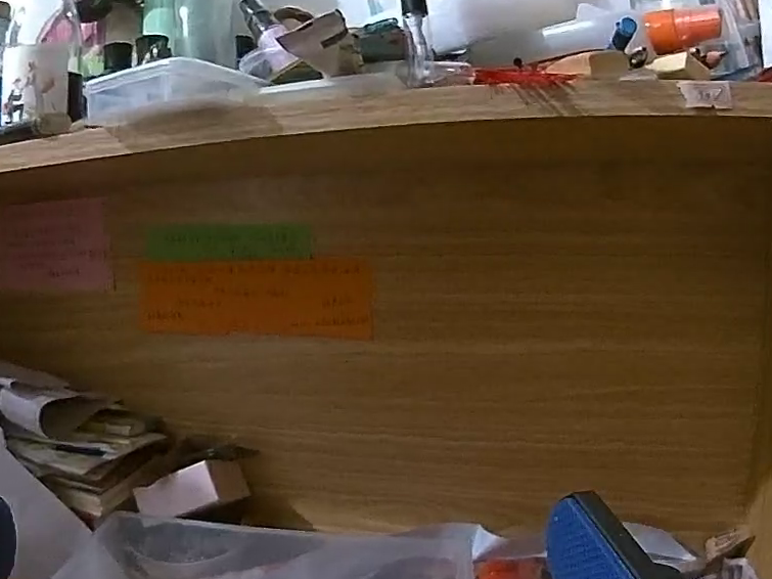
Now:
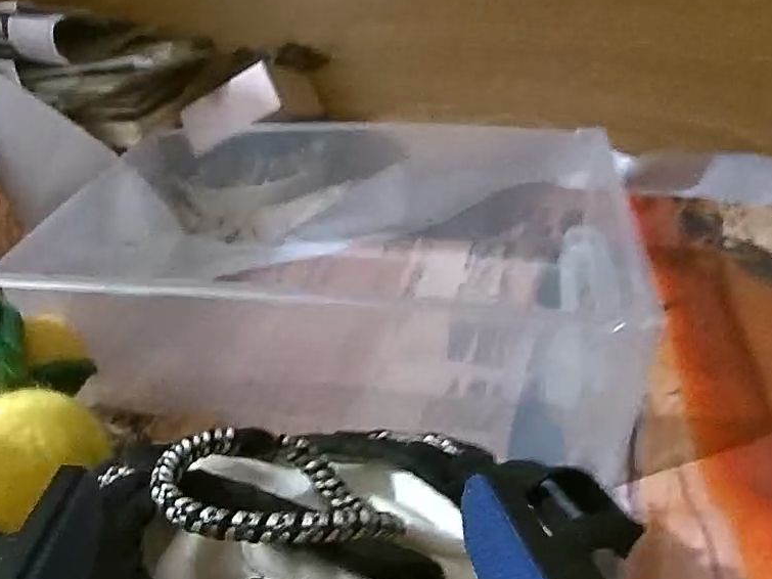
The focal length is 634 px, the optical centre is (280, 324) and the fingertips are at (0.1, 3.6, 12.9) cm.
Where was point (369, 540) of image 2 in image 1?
out of view
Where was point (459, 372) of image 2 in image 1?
out of view
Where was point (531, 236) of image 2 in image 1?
out of view
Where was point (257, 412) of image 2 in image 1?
out of view
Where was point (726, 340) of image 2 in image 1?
out of view
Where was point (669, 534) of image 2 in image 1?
out of view
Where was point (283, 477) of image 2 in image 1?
out of view
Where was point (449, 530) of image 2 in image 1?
out of view
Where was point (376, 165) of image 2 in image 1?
[288, 555]
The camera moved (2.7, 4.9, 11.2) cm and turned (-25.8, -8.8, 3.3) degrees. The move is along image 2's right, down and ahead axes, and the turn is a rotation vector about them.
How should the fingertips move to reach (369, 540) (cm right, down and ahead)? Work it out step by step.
Same point in image 1: out of view, so can't triangulate
Depth ≈ 15.1 cm
Right of the camera ≈ 2.2 cm
Down from the camera ≈ 5.4 cm
From the fingertips = (right, down, depth) − fingertips = (2.2, 5.4, 15.1) − (0.1, 3.6, 12.9) = (2.1, 1.8, 2.2) cm
Is that point where the fingertips would close? no
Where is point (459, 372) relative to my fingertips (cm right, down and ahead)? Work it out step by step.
Same point in image 1: out of view, so can't triangulate
Depth ≈ 20.2 cm
Right of the camera ≈ 5.9 cm
Down from the camera ≈ 1.6 cm
From the fingertips = (right, down, depth) − fingertips = (5.9, 1.6, 20.2) − (0.1, 3.6, 12.9) = (5.8, -2.0, 7.3) cm
Is that point where the fingertips would close? no
